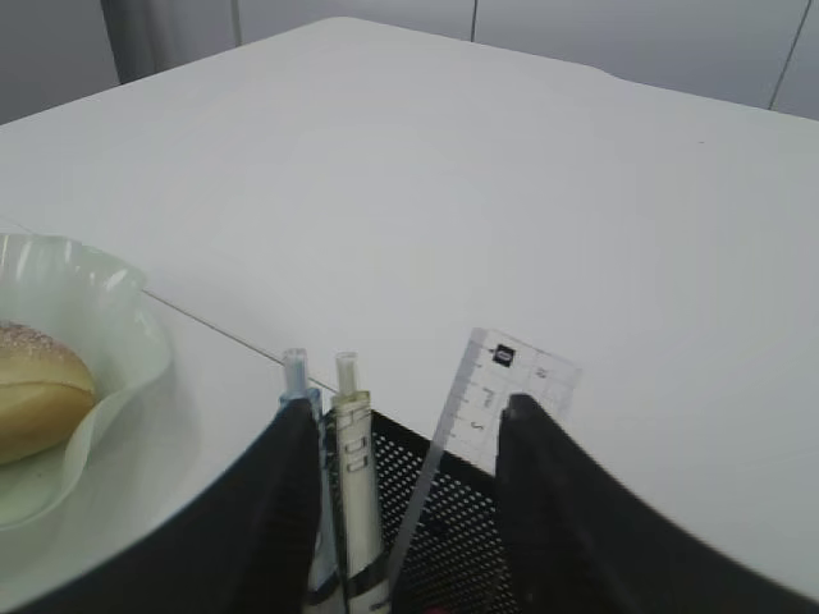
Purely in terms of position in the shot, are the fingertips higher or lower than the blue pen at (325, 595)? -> Higher.
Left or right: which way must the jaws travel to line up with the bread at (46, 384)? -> Left.
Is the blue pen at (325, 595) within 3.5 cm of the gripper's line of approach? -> Nope.
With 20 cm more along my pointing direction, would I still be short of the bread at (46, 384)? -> Nope.
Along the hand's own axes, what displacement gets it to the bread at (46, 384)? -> 15.0 cm left, 7.7 cm down, 13.1 cm forward.
